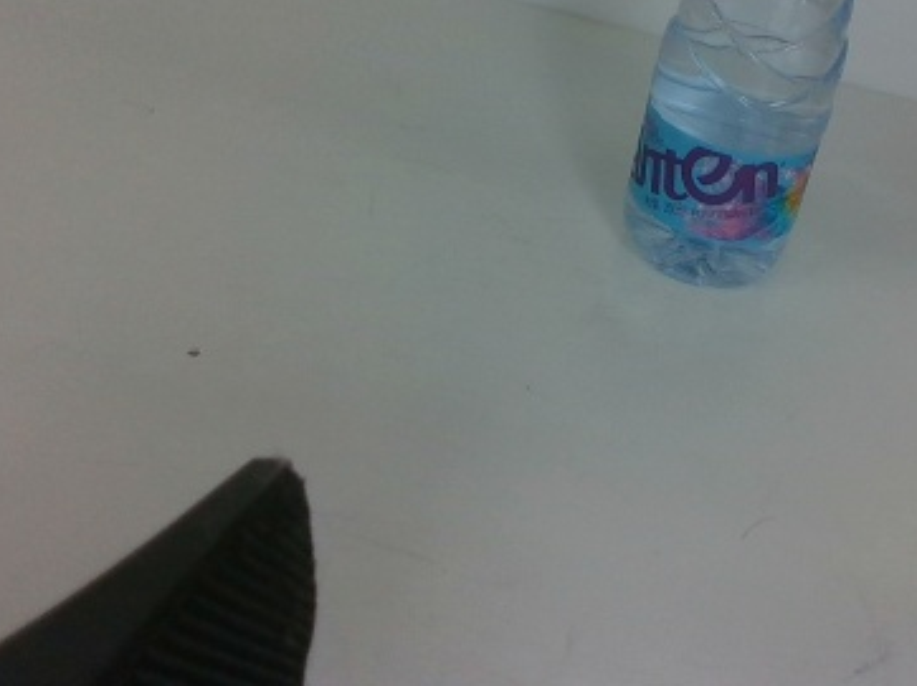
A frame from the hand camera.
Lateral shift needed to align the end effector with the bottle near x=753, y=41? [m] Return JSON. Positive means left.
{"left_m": -0.049}

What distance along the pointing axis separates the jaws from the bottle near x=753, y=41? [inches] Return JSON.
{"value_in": 10.8}

